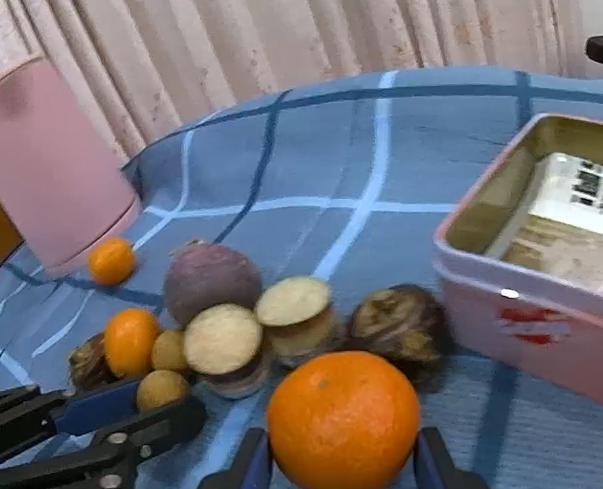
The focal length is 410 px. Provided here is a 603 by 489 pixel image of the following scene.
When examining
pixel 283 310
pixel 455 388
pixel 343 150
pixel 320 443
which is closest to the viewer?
pixel 320 443

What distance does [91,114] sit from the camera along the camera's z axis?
2.864 feet

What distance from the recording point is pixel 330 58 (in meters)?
1.210

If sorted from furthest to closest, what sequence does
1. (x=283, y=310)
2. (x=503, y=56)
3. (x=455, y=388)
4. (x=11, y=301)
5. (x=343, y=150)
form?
(x=503, y=56)
(x=11, y=301)
(x=343, y=150)
(x=283, y=310)
(x=455, y=388)

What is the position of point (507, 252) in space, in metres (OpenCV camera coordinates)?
(0.103, 0.000, 0.189)

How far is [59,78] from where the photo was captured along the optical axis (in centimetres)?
36.2

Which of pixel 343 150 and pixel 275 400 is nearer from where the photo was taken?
pixel 275 400

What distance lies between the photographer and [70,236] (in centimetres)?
38.0

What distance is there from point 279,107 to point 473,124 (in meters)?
0.175

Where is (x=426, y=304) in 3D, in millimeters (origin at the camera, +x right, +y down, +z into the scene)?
(48, 22, 151)

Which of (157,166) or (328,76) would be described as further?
(328,76)

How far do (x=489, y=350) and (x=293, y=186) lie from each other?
0.678 feet

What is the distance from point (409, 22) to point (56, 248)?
51.90 inches

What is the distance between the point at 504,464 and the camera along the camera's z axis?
4.29 inches

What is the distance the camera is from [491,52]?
1.498 meters

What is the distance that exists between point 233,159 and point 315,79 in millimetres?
937

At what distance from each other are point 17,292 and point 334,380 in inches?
18.96

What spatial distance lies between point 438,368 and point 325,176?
18.9 cm

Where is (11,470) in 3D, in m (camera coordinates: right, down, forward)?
(-0.101, 0.067, 0.096)

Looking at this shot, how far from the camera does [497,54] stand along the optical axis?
1.525 meters

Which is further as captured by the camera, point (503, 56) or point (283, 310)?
point (503, 56)

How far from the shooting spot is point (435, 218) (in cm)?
23.8

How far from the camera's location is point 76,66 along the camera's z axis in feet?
2.665
